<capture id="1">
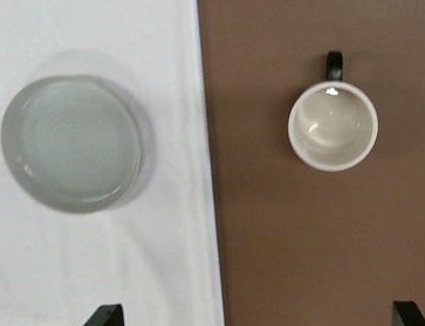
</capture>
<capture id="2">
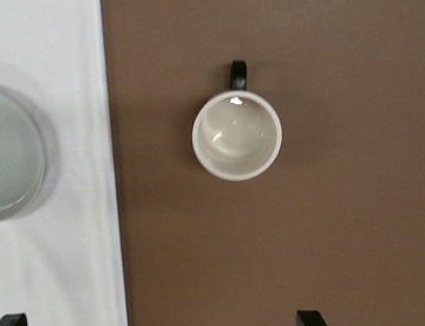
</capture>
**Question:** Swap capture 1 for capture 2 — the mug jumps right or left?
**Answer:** left

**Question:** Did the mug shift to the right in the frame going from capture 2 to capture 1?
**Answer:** yes

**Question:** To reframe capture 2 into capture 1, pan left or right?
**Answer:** left

